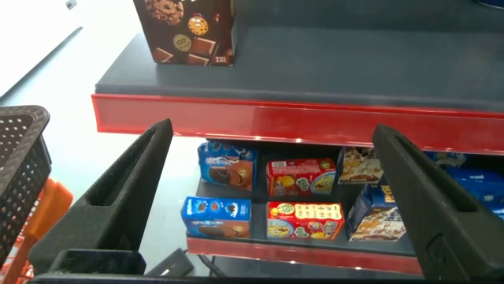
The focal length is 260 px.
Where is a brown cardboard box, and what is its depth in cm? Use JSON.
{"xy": [186, 24], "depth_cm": 24.4}
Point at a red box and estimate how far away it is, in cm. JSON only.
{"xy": [300, 220], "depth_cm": 49.4}
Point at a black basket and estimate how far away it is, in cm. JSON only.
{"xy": [25, 160], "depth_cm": 27.8}
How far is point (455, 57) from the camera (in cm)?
28.0
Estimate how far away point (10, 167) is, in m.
0.266
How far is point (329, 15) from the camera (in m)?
0.350
